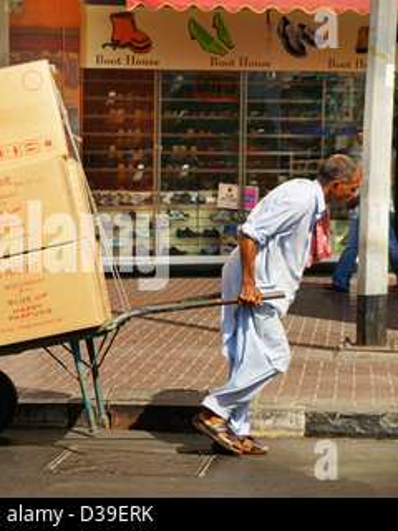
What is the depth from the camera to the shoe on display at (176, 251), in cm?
1446.9
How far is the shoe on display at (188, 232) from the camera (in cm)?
1445.3
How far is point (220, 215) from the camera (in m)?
14.445
